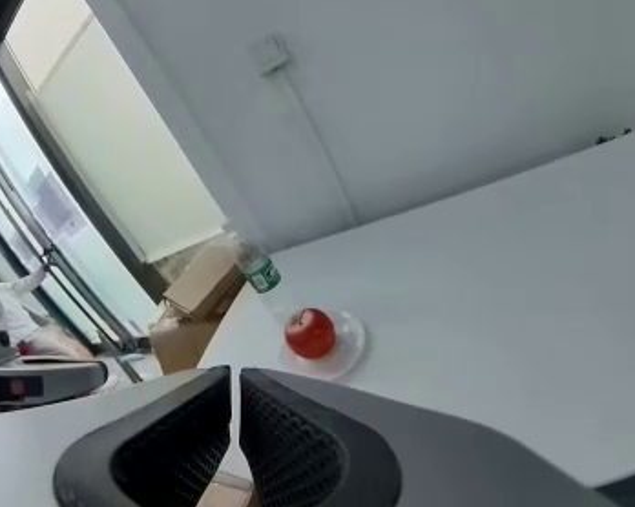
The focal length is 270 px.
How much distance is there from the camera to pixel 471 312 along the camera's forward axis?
1.249 ft

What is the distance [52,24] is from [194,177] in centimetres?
104.3

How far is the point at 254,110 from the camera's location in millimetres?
662

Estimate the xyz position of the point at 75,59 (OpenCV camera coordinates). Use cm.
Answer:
(-98.6, -85.4, 71.9)

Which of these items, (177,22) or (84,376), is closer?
(84,376)

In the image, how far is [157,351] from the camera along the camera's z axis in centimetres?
81.1

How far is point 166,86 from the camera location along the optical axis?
0.61 meters

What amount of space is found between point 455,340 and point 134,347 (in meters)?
2.25

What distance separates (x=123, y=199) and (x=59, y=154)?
0.45 m

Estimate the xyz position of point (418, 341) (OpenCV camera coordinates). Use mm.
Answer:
(142, 121, 385)

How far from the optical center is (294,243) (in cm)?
87.5

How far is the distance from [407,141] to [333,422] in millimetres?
735

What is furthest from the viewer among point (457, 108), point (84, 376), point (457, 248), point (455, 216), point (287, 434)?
point (457, 108)

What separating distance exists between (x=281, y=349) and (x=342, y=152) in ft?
1.68

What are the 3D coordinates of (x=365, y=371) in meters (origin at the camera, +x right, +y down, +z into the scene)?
(0.071, 0.163, 0.384)

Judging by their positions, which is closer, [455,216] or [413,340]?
[413,340]

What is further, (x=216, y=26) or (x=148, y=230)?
(x=148, y=230)

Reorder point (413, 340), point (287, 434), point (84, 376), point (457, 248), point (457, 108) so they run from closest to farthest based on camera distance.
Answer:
point (287, 434) → point (84, 376) → point (413, 340) → point (457, 248) → point (457, 108)

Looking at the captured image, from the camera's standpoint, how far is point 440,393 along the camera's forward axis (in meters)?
0.32

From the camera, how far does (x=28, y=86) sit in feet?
2.52

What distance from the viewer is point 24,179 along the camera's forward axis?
3.448 feet

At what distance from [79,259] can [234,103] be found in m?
1.60

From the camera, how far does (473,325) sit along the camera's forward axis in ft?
1.20
